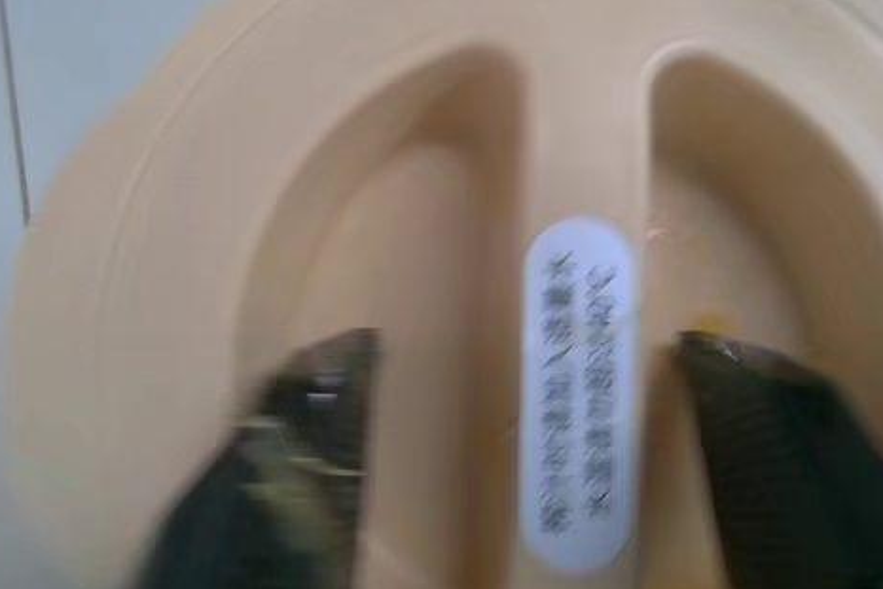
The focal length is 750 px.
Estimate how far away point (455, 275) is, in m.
0.112
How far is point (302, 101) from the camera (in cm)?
10.0
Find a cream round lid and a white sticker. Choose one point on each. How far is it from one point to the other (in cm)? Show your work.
Cream round lid: pixel (516, 72), depth: about 9.9 cm
White sticker: pixel (578, 313), depth: about 9.1 cm
Gap across the image: about 3.3 cm
Depth gap = 9.9 - 9.1 = 0.8 cm
Straight-line distance = sqrt(gap across the image^2 + depth gap^2) = sqrt(3.3^2 + 0.8^2) = 3.4 cm
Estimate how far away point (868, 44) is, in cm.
10.3
